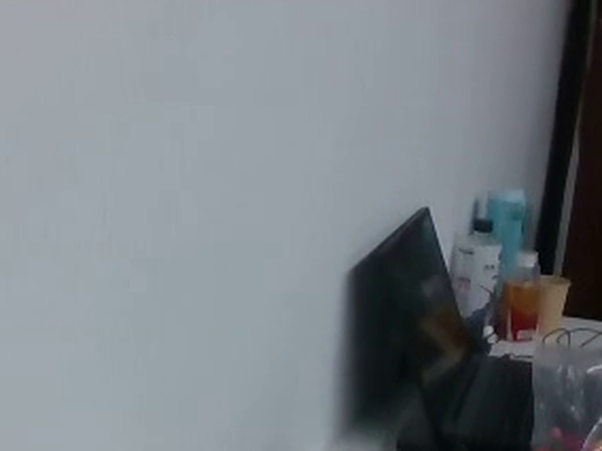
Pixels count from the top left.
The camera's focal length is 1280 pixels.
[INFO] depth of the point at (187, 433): 88 cm
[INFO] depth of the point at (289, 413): 106 cm
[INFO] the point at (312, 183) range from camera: 104 cm
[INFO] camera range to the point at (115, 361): 77 cm
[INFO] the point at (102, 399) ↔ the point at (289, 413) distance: 32 cm
